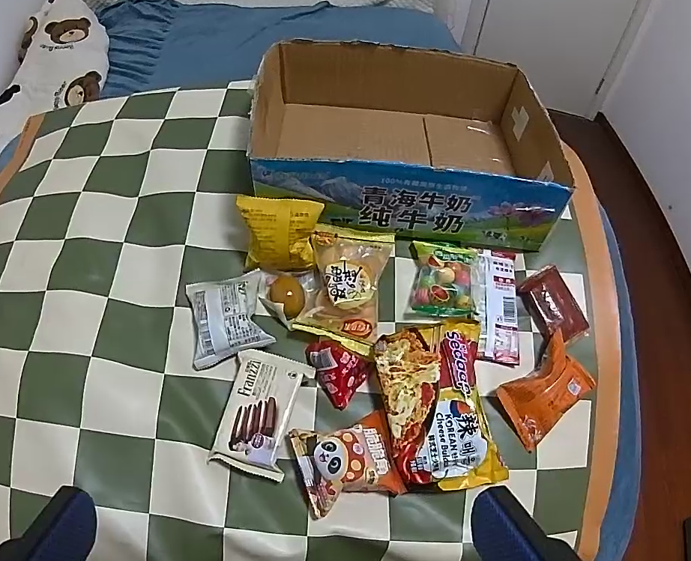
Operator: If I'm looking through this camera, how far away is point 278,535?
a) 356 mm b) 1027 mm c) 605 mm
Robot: a
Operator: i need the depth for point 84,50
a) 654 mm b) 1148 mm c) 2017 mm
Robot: b
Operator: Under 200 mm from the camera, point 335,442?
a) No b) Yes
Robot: a
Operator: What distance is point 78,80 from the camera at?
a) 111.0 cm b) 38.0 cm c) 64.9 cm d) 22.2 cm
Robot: a
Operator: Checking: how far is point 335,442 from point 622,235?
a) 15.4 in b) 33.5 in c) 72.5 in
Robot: c
